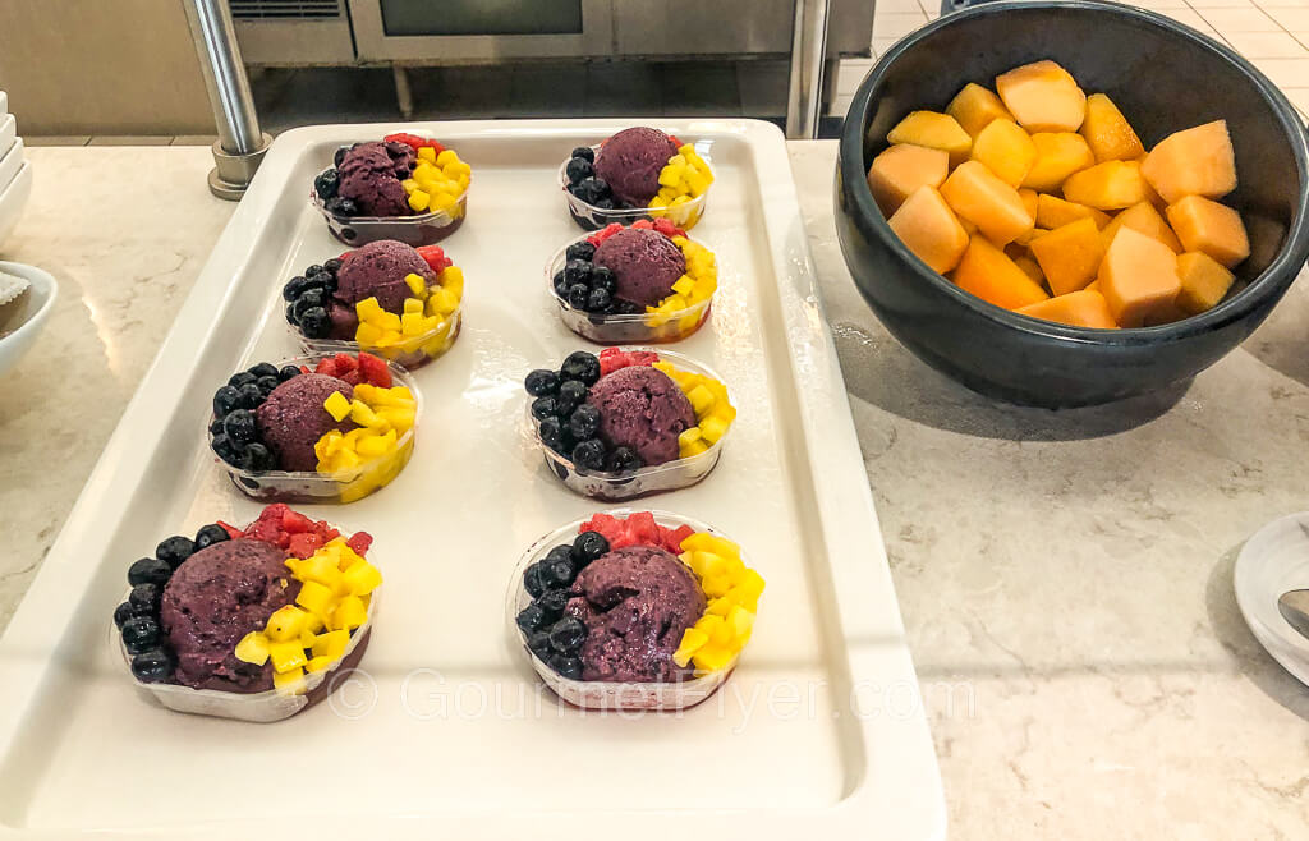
How far back from the lens is pixel (x=1193, y=177)? Answer in m. Leave out the unit. -> 0.709
How far back from the lens is the cantaloupe chunk near (x=1074, y=311)? Answer in m. Leave out the unit. -> 0.675
How far back from the lens is the frozen purple sorbet near (x=224, y=612)? Answer in m. Leave out the unit. -> 0.620
How far back from the lens is the oval plastic container near (x=256, y=699)? Answer in m. Leave out the unit. -> 0.613
How far back from the lens is pixel (x=559, y=685)? Answer in m. Leave out the unit. -> 0.622
